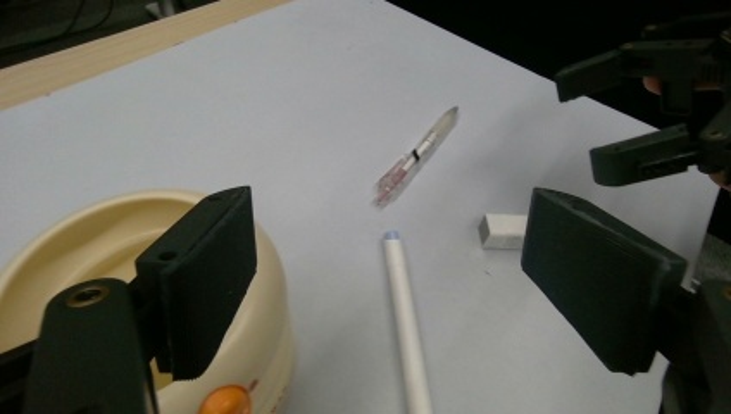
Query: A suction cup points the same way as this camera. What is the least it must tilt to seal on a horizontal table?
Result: 39 degrees.
